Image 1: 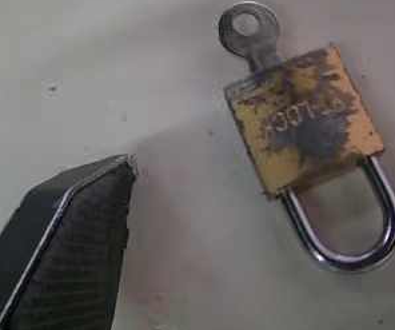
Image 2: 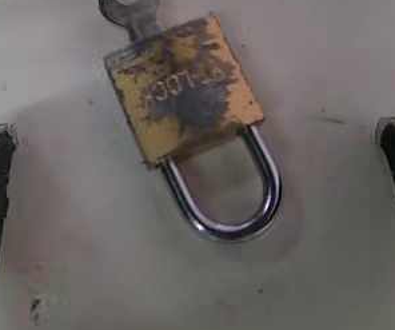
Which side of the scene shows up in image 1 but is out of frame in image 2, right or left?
left
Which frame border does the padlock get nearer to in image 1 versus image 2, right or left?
right
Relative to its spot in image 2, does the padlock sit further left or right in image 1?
right
